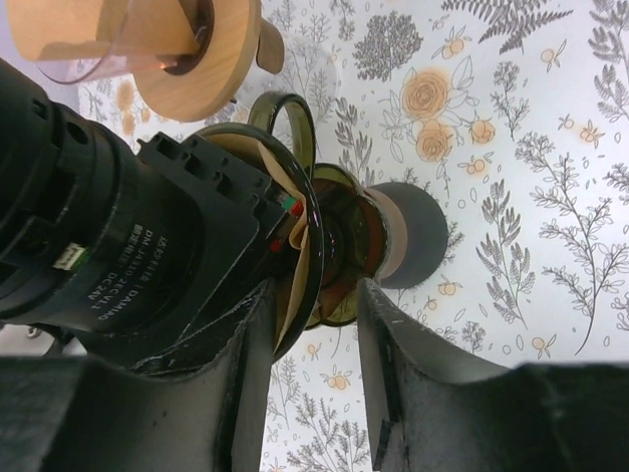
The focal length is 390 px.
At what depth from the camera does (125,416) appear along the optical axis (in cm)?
4.2

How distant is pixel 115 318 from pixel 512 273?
27.3cm

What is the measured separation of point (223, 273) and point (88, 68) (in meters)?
0.16

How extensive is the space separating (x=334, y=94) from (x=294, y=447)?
35.7 centimetres

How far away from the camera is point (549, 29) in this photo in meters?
0.28

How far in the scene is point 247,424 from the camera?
0.09m

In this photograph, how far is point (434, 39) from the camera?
1.046 ft

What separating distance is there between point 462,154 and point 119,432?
31.4 centimetres

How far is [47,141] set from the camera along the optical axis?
8.6cm

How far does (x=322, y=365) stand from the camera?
0.39m

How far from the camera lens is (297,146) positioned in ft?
0.65

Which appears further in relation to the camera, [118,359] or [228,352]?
[118,359]

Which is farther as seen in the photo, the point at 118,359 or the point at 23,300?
the point at 118,359

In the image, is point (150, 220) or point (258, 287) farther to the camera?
point (258, 287)

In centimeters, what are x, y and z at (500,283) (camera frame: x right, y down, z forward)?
(14.2, 3.6, 29.7)

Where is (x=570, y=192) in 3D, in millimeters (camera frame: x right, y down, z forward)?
(180, -31, 271)

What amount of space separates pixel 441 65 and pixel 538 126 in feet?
0.30

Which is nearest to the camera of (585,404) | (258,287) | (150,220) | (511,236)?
(585,404)

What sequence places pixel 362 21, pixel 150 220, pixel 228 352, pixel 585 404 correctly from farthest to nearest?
pixel 362 21 > pixel 150 220 > pixel 228 352 > pixel 585 404

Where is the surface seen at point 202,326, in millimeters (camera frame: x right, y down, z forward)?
(-36, 29, 127)

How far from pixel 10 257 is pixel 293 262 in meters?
0.09

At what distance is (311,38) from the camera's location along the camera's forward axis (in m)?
0.38

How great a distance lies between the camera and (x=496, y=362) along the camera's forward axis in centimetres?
30.0
